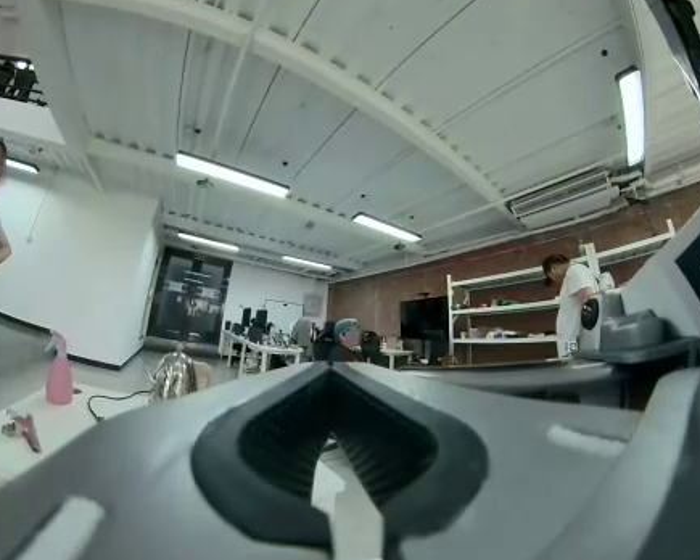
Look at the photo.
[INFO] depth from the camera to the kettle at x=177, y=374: 63.4 centimetres
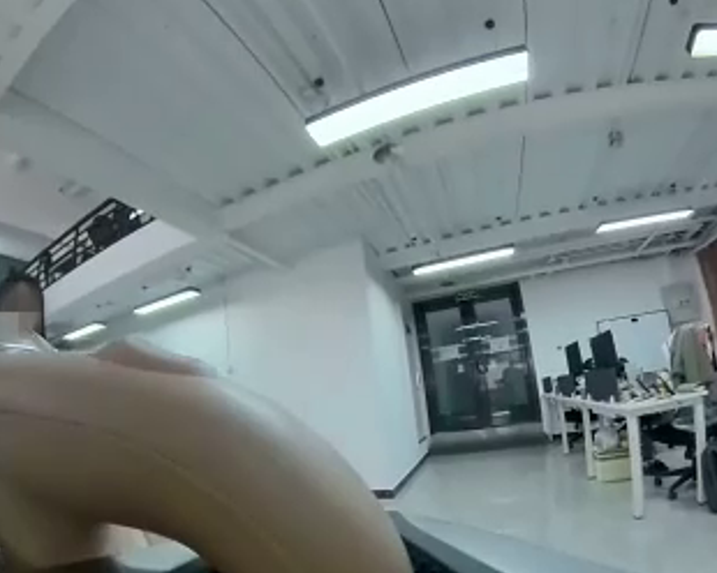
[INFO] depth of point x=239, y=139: 245.1 centimetres
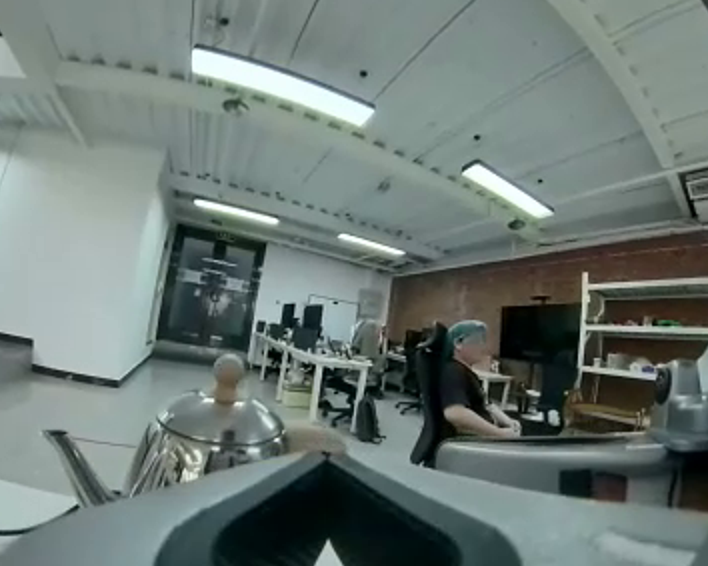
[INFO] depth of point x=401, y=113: 244.0 centimetres
